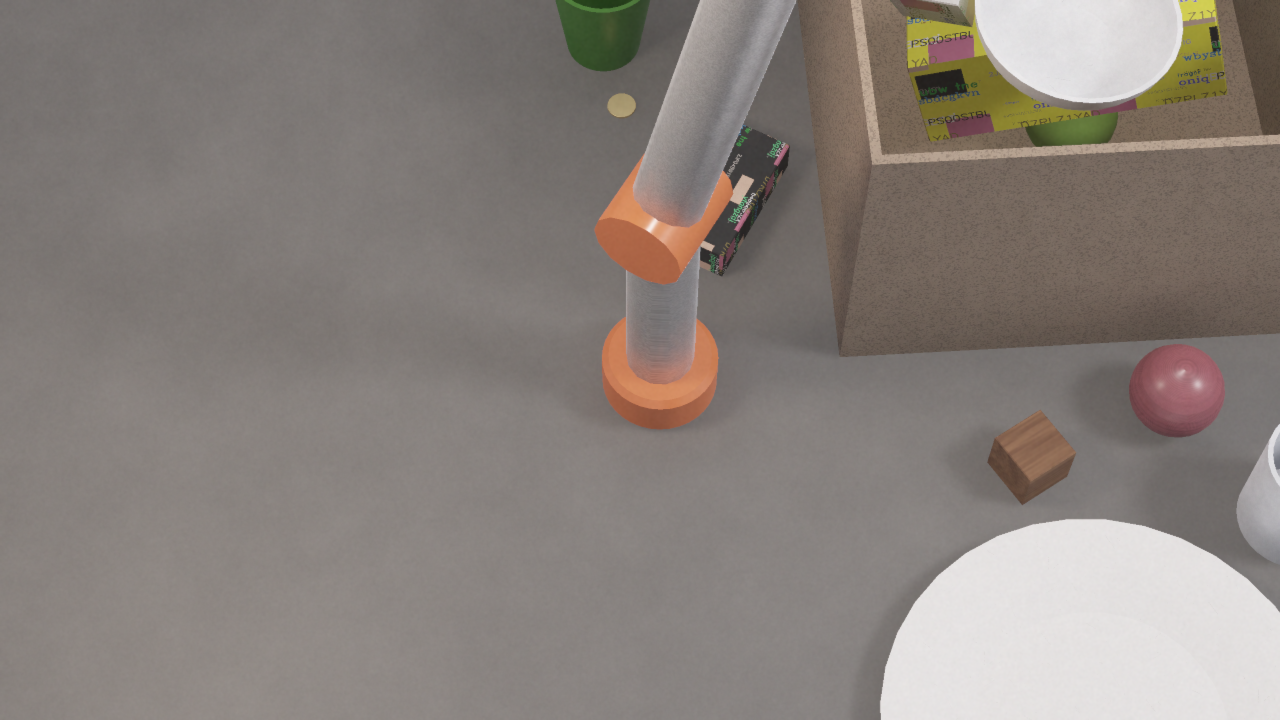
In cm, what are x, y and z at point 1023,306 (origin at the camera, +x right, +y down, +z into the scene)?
(23.2, -3.2, 141.8)

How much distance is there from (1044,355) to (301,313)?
46.6 centimetres

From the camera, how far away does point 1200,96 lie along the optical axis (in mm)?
1437

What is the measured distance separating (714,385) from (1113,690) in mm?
298

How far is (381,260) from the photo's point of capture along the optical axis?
149.2cm

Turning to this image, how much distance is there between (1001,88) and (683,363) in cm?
26.3

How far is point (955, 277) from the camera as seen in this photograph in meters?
1.381

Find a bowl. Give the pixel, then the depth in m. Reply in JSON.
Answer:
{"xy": [1080, 47], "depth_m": 1.391}

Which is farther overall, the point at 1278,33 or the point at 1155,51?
the point at 1278,33

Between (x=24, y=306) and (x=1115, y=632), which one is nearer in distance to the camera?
(x=1115, y=632)

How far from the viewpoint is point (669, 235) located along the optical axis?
48.99 inches

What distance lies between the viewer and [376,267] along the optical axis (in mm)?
1489

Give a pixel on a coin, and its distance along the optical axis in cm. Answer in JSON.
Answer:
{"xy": [621, 105], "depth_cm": 154.7}

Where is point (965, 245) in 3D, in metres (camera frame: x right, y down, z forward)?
(0.187, -0.066, 1.349)

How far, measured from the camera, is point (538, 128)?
154.0 centimetres

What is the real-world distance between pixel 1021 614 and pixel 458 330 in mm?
388

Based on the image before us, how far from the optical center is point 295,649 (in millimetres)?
1367

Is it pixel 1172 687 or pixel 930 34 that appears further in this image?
pixel 930 34

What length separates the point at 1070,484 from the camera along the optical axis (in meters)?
1.420
